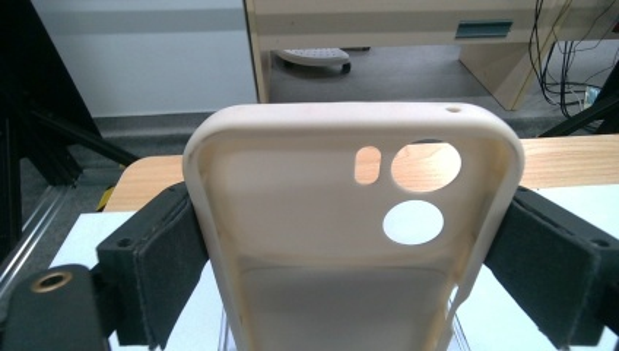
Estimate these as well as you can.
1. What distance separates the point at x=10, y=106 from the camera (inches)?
Depth: 37.5 in.
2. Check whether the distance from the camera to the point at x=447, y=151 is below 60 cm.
Yes
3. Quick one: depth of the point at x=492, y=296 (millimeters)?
218 mm, roughly.
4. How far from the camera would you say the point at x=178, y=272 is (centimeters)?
The camera is 7.6 cm from the point at x=178, y=272.
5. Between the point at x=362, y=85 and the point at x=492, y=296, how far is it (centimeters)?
Close to 157.1 cm.
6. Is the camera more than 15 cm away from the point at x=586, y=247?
No
